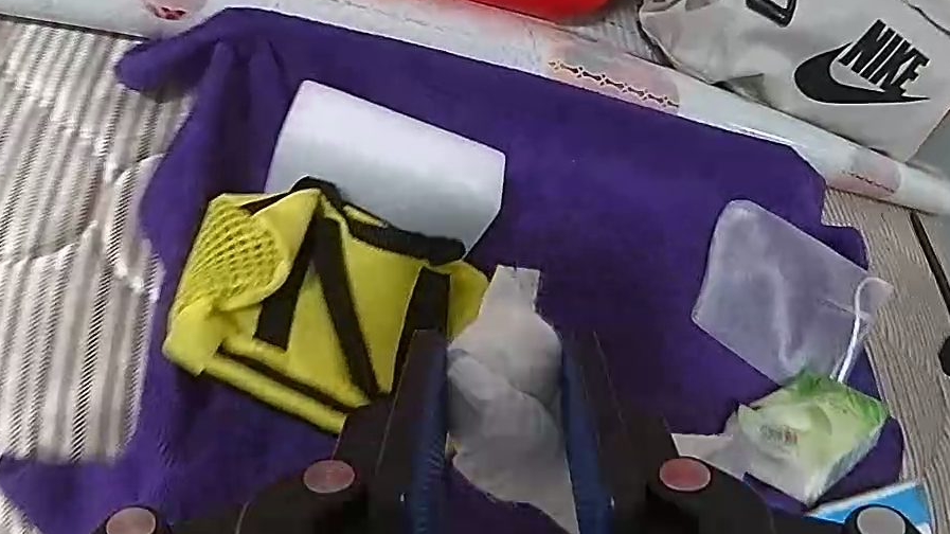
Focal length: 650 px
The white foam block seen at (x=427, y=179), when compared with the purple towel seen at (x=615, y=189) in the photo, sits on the left.
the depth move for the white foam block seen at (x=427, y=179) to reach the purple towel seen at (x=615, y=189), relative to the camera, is farther
